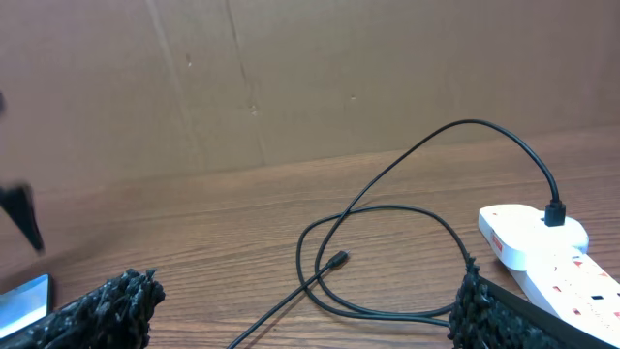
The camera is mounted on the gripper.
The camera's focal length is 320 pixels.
With the gripper as reference, the white power strip at [569, 287] sits to the right.
Along the tool axis, the white power strip at [569, 287] sits beyond the tool tip by 12.2 cm.
